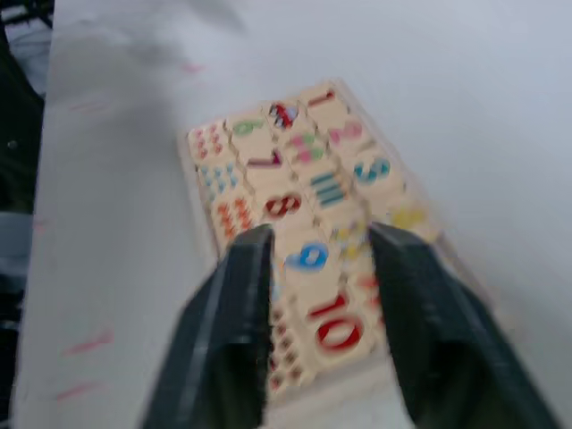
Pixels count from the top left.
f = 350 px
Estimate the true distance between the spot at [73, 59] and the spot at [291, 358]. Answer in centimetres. Around 35 centimeters, point to point.
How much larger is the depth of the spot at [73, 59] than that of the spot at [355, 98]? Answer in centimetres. About 9 centimeters further away.
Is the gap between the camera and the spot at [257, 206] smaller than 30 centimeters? yes
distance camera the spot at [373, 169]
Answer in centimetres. Somewhere near 21 centimeters.
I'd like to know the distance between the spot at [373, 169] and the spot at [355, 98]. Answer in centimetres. Roughly 7 centimeters.
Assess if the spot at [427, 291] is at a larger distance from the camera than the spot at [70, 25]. no
